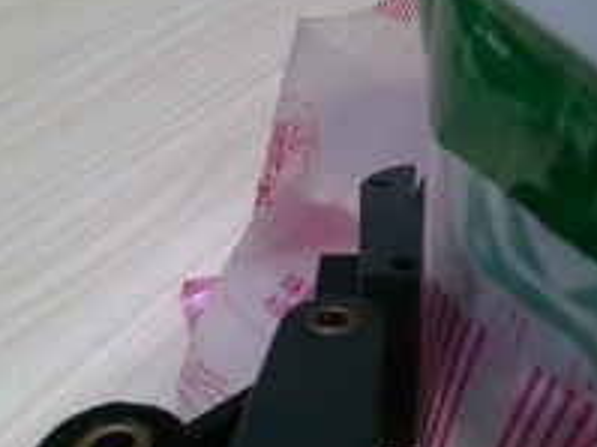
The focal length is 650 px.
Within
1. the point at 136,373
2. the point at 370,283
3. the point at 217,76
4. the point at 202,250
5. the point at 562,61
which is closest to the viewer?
the point at 562,61

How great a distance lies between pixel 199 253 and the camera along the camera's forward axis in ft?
0.855

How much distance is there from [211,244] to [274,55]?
129 mm

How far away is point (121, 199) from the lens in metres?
0.278

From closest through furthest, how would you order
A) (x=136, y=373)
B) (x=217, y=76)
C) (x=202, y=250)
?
(x=136, y=373) < (x=202, y=250) < (x=217, y=76)

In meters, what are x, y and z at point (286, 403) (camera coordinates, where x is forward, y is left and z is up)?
(0.065, 0.001, -0.018)

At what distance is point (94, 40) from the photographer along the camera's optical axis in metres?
0.347

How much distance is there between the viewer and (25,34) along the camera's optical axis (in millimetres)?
346

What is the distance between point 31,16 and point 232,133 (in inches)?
5.36

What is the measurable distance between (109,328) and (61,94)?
132mm

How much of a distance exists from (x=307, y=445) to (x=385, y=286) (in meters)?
0.029

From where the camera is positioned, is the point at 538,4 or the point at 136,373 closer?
the point at 538,4

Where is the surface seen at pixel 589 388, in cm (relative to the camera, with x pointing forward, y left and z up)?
(5.4, -2.5, -1.4)

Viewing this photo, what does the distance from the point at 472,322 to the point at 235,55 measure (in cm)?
29.8

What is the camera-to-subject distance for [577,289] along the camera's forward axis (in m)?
0.055

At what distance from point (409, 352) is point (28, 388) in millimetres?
175

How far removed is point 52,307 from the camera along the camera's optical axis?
0.244 metres

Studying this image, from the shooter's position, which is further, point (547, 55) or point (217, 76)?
point (217, 76)

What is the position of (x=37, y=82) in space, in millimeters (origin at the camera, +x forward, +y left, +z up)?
(323, 120, 66)

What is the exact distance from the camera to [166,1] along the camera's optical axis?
37.3cm

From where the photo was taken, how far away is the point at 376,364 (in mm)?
70

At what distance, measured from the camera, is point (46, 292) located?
248 millimetres

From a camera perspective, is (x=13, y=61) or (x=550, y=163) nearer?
(x=550, y=163)
